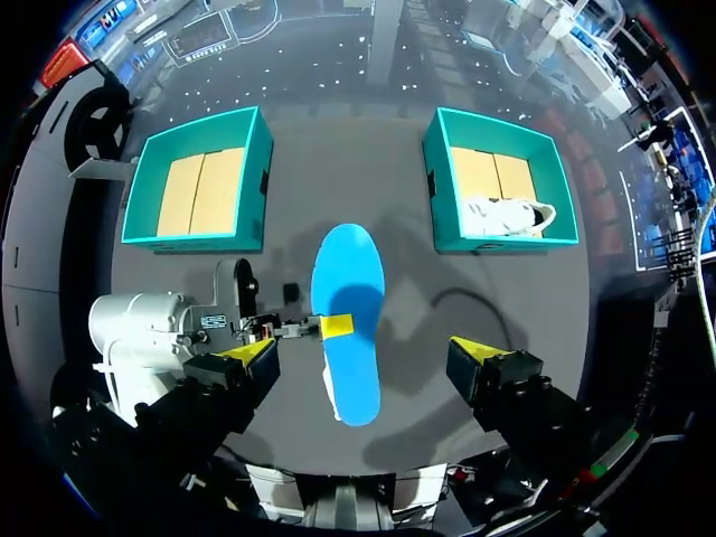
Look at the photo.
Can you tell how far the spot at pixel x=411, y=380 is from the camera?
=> 0.487 m
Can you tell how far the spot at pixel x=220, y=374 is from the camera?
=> 0.061 m
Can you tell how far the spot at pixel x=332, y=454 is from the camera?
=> 0.447 m
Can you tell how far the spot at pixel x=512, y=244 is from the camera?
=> 0.443 m
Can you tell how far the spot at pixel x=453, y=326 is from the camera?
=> 0.508 m
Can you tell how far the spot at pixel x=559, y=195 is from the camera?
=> 0.457 m
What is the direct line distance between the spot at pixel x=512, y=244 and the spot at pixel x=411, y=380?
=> 0.382 m
